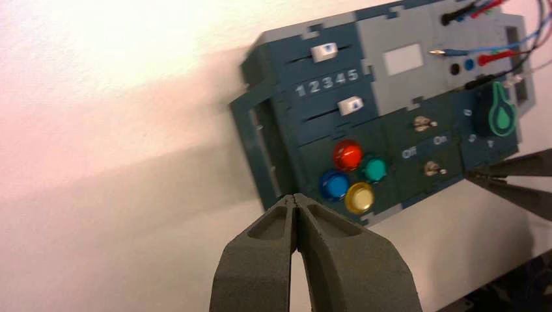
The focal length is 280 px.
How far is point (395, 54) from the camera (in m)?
0.296
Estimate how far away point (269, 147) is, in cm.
28.7
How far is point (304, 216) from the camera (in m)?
0.109
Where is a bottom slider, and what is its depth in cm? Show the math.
Pixel: (350, 106)
Endpoints: (339, 109), (362, 100)
Size in the image = √((362 − 339)² + (109 − 100)²) = 25 px
Actual size ≈ 2.3 cm
Depth = focal length × actual size / size in the image = 280 × 2.3 / 25 = 25.8 cm
